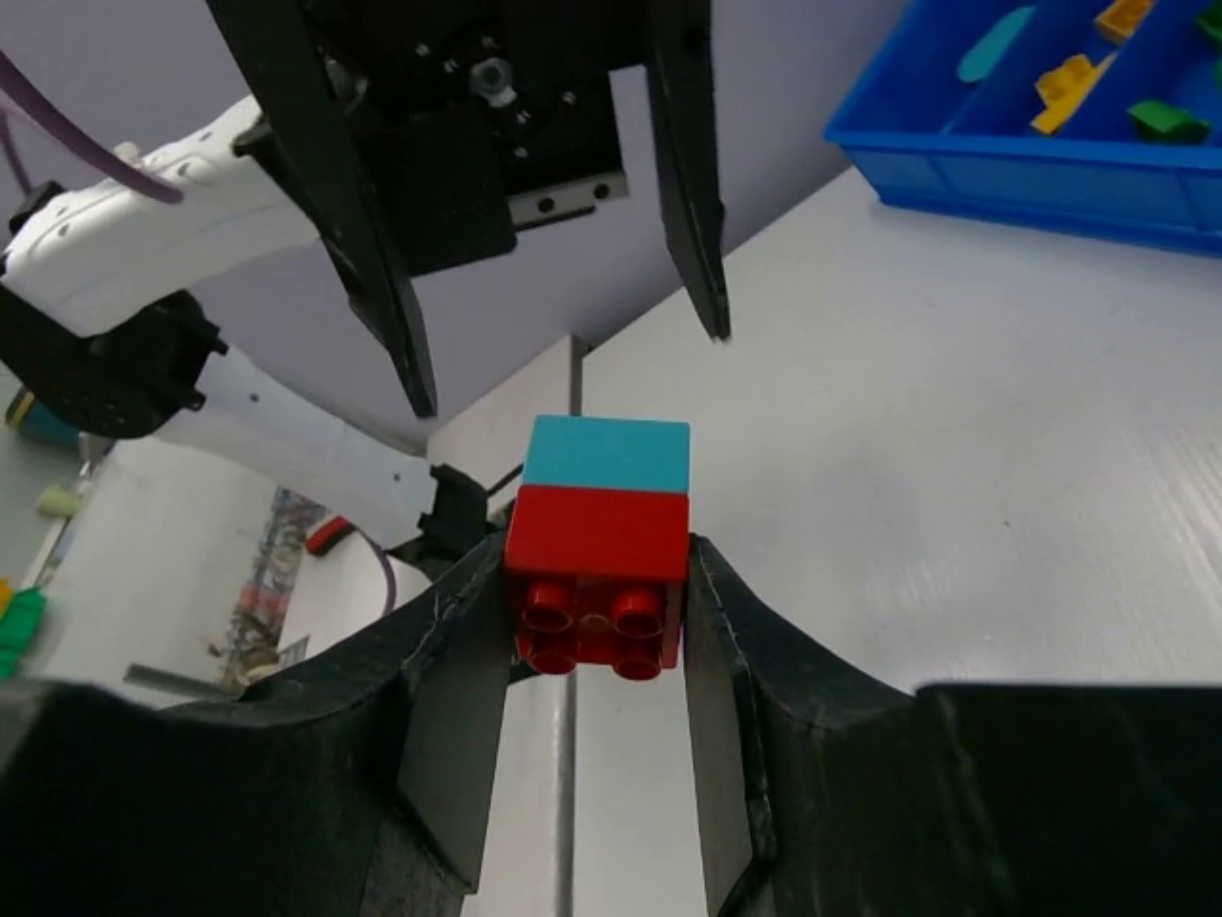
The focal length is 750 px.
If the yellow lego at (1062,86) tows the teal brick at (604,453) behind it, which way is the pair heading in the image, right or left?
right
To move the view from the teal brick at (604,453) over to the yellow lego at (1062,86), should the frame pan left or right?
right
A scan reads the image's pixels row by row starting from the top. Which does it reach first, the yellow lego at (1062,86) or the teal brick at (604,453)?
the yellow lego
